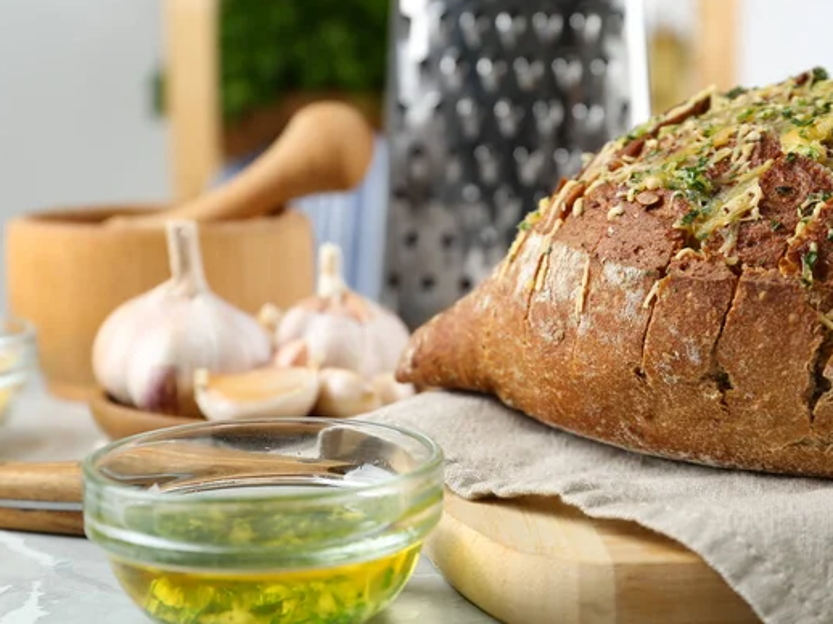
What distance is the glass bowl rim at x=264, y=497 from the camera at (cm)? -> 47.7 cm
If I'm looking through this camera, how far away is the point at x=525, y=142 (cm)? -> 75.1 cm
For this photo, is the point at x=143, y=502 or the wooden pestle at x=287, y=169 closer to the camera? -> the point at x=143, y=502
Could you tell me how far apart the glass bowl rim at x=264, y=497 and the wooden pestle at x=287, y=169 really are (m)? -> 0.293 m
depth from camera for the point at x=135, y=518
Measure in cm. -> 48.5 cm
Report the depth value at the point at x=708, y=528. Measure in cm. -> 49.6 cm
